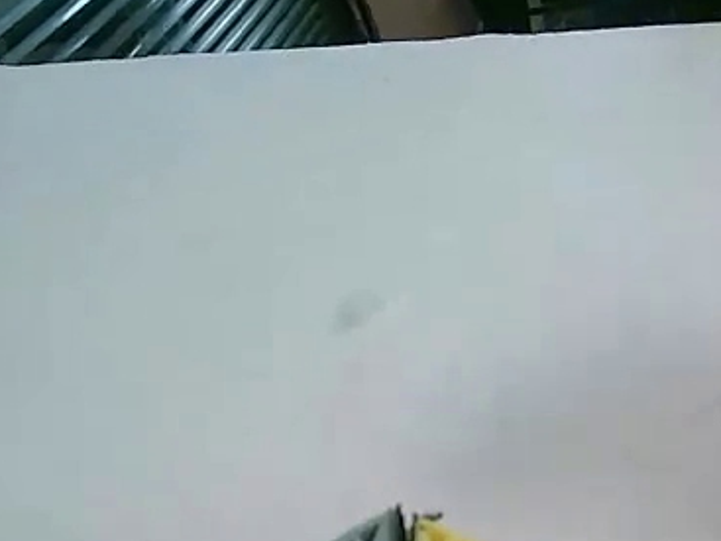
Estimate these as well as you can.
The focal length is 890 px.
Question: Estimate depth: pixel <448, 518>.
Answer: Its depth is about 23.7 cm.

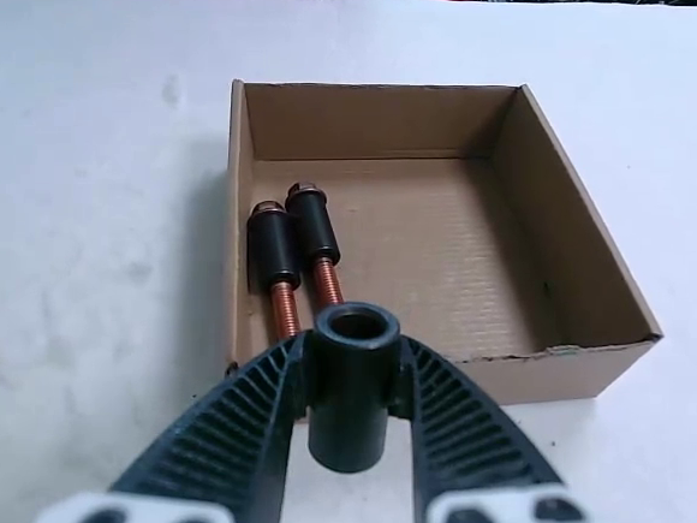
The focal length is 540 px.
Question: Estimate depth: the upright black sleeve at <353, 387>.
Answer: Its depth is about 12.5 cm.

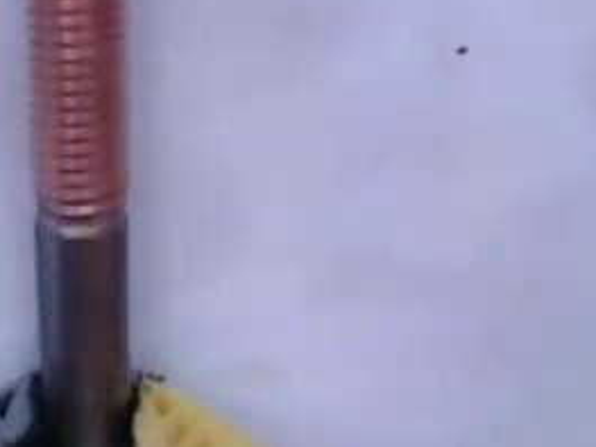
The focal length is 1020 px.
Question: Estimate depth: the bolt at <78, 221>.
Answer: Its depth is about 10.2 cm.

